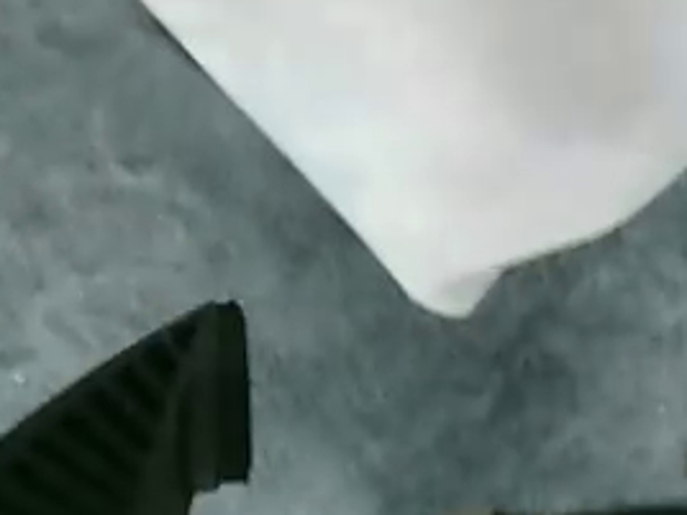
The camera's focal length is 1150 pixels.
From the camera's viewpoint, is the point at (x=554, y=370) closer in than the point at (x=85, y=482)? No
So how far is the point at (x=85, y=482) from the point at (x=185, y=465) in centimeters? 1.6
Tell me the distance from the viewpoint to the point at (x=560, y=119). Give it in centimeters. 18.8
